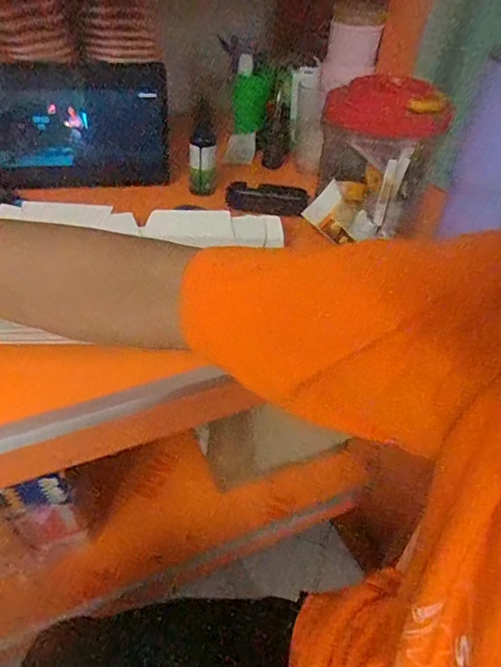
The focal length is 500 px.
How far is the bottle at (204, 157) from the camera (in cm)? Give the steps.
Edges: (204, 120), (202, 195)
True size ≈ 10.7 cm
Size in pixels = √((204 − 202)² + (195 − 120)²) = 75 px
Depth = focal length × true size / size in pixels = 500 × 10.7 / 75 = 71.3 cm
